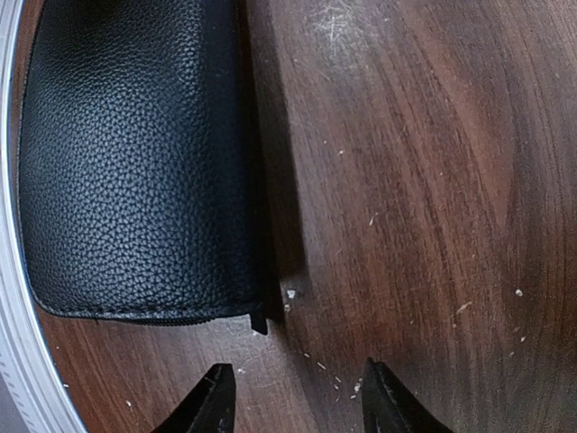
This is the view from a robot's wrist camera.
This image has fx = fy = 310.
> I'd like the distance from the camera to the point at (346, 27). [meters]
0.101 meters, roughly.
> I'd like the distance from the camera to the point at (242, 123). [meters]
0.095 meters, roughly.
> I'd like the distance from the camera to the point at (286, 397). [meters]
0.116 meters, roughly.
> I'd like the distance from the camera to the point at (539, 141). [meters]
0.088 meters, roughly.
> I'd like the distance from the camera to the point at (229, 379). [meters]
0.093 meters, roughly.
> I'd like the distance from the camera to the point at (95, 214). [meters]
0.084 meters, roughly.
